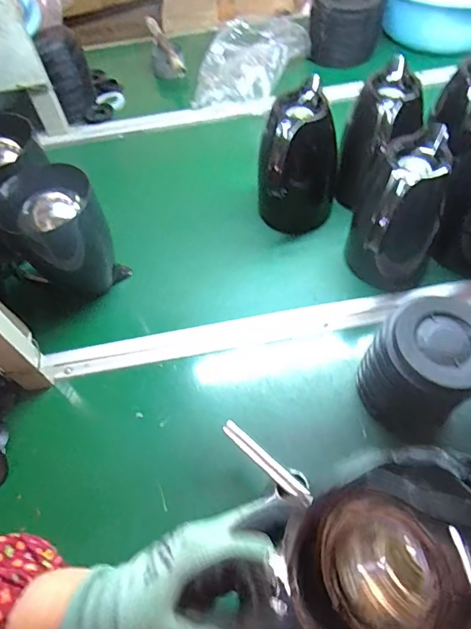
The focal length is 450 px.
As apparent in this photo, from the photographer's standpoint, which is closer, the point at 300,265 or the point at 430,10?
the point at 300,265

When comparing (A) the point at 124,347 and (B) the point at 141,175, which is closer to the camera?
(A) the point at 124,347

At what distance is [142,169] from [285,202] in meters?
0.460

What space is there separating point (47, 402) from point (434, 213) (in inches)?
23.19

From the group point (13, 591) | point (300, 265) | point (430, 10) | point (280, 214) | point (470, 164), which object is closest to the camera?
point (13, 591)

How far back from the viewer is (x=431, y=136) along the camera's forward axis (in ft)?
1.903

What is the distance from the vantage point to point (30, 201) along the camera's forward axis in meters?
0.607

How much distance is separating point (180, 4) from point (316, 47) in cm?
73.0

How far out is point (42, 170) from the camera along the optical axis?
0.603 metres

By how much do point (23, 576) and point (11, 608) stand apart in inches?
0.85

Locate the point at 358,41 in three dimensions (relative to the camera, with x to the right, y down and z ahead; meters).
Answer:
(0.278, -0.616, 1.009)

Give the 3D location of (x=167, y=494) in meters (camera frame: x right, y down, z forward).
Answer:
(-0.084, 0.224, 0.556)

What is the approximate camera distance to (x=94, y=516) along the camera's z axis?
54.5cm

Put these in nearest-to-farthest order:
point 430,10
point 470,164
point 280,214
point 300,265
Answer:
1. point 470,164
2. point 280,214
3. point 300,265
4. point 430,10

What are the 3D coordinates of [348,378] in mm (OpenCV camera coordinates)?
(154, 87, 608)

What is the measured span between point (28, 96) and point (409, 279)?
0.790 meters

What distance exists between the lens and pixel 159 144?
39.53 inches

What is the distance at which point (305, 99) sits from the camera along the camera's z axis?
0.659m

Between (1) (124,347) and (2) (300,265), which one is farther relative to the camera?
(2) (300,265)

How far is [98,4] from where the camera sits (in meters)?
1.473

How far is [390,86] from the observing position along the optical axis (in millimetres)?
664

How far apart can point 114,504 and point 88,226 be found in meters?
0.364

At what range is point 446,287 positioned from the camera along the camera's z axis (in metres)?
0.693
